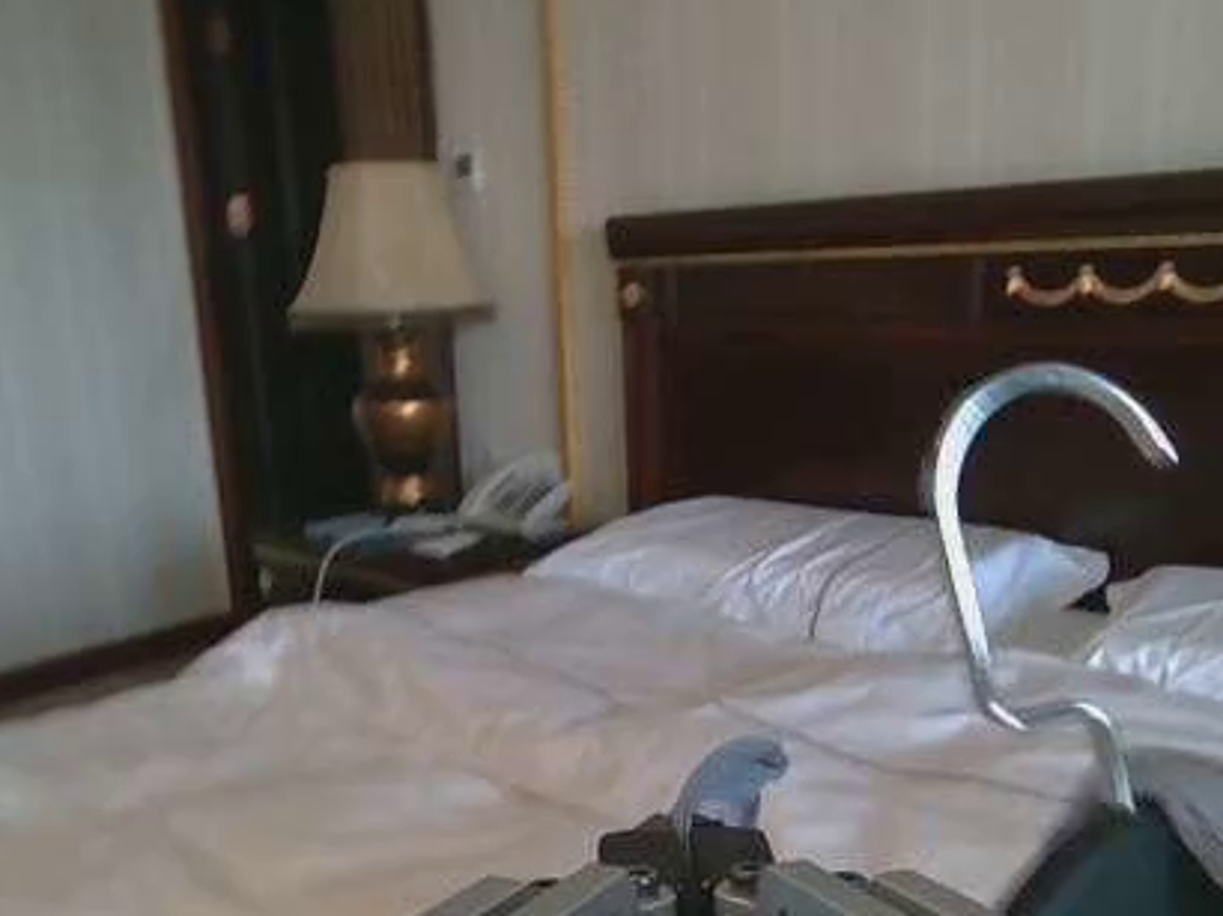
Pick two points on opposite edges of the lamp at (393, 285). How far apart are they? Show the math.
Actual span ≈ 57.5 cm
Opposite edges: (356, 427), (427, 162)
Span in pixels = √((427 − 356)² + (427 − 162)²) = 274 px
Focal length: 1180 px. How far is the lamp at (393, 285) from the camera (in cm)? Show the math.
Depth = focal length × actual span / span in pixels = 1180 × 57.5 / 274 = 247.6 cm
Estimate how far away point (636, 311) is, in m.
2.270
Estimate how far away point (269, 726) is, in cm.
141.8
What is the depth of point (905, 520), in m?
1.928
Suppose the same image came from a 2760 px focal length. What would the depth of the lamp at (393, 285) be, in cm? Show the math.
Depth = focal length × actual span / span in pixels = 2760 × 57.5 / 274 = 579.2 cm
